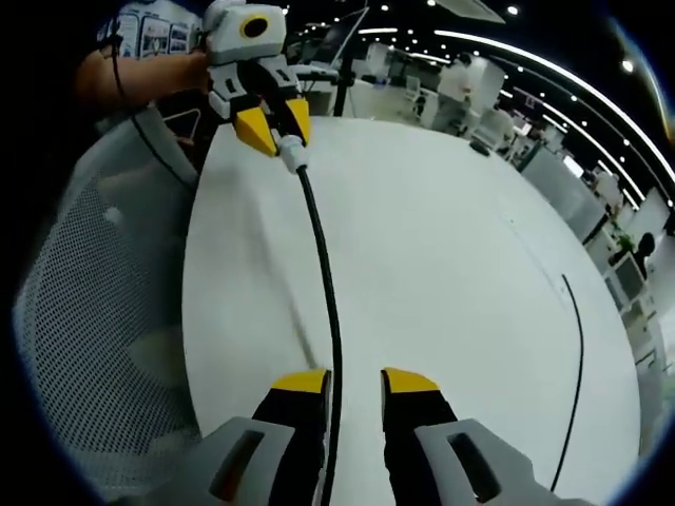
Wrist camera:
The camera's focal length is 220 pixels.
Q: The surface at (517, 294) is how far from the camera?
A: Relative to the camera, the surface at (517, 294) sits at a depth of 0.271 meters.
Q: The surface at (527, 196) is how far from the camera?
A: Relative to the camera, the surface at (527, 196) sits at a depth of 0.604 meters.
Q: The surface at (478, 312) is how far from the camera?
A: Relative to the camera, the surface at (478, 312) sits at a depth of 0.236 meters.
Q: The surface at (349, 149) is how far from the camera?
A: Relative to the camera, the surface at (349, 149) sits at a depth of 0.430 meters.
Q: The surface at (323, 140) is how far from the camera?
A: Relative to the camera, the surface at (323, 140) sits at a depth of 0.437 meters.
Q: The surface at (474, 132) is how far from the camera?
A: Relative to the camera, the surface at (474, 132) sits at a depth of 2.506 meters.
